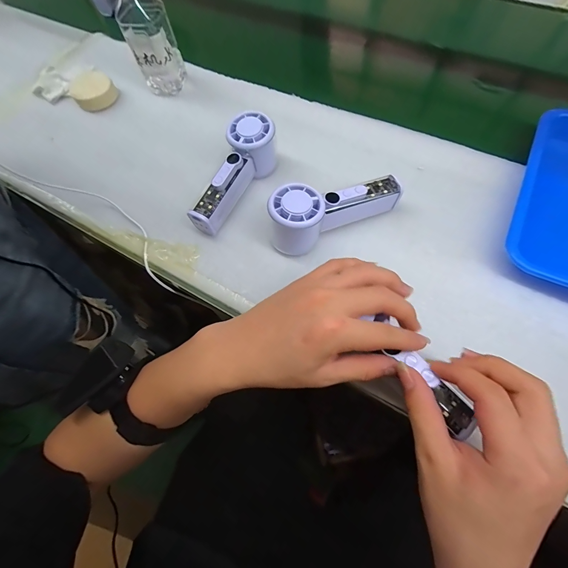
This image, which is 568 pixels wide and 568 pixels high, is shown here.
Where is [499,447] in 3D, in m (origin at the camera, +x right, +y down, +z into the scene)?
(0.126, 0.095, 0.172)

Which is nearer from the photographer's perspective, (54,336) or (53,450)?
(53,450)

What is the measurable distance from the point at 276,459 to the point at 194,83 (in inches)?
23.71

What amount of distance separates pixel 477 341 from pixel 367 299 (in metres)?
0.140

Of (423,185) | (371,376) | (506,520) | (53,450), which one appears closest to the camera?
(506,520)

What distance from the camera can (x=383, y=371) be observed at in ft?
0.747

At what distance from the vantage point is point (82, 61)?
1.655 feet

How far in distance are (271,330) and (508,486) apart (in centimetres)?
16.4

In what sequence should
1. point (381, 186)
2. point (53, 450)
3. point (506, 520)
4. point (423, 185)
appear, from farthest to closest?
point (423, 185) → point (381, 186) → point (53, 450) → point (506, 520)

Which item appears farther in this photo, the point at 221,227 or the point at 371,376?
the point at 221,227

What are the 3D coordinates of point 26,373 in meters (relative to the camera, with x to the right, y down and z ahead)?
(-0.337, 0.117, 0.386)

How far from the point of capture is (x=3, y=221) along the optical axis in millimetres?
355

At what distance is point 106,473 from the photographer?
27.9cm

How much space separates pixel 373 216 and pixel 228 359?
0.238 metres

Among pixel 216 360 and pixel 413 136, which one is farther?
pixel 413 136

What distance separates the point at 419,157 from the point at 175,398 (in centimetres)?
40.3

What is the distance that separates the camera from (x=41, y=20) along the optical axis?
784 mm

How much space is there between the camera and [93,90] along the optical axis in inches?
18.50

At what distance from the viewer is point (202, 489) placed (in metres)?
0.408

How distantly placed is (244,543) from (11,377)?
1.208ft

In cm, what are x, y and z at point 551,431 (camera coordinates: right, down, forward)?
(16.1, 8.9, 17.8)

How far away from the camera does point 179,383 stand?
234 mm

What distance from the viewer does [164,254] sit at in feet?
1.143
